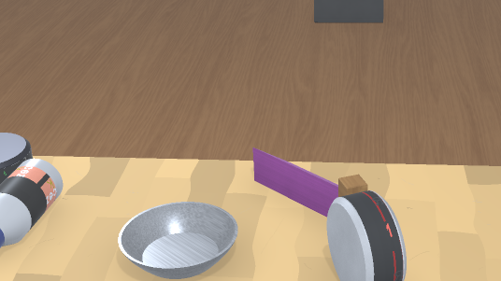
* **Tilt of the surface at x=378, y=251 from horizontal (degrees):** 62°
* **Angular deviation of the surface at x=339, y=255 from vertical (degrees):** 0°
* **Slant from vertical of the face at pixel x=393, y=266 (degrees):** 8°
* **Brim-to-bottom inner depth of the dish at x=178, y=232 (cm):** 2 cm
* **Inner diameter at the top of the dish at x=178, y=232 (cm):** 10 cm
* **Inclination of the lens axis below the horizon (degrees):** 27°
